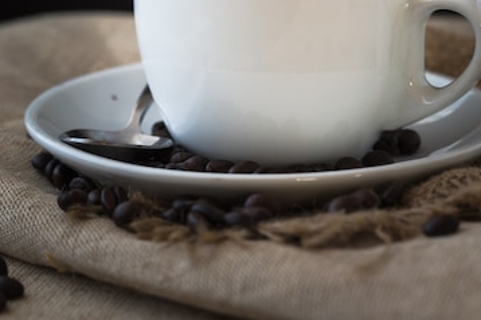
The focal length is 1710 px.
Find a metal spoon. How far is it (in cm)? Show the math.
Position in the image: (121, 137)
Edges: (61, 140), (169, 139)
Size in the image = sqrt((169 - 61)^2 + (140 - 139)^2) = 108 px
Actual size ≈ 3.5 cm
Distance from the camera = focal length * actual size / size in the image = 1710 * 3.5 / 108 = 55.4 cm
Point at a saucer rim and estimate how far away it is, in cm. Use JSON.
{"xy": [262, 180], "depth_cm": 49.4}
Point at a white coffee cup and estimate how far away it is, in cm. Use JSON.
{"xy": [293, 43], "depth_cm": 51.6}
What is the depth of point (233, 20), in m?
0.52
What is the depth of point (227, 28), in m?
0.52
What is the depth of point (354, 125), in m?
0.54
